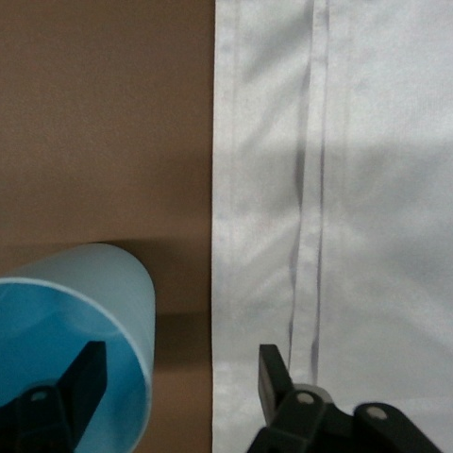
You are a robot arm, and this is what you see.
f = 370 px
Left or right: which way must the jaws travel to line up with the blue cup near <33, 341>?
left
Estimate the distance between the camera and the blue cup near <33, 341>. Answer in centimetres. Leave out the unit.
18
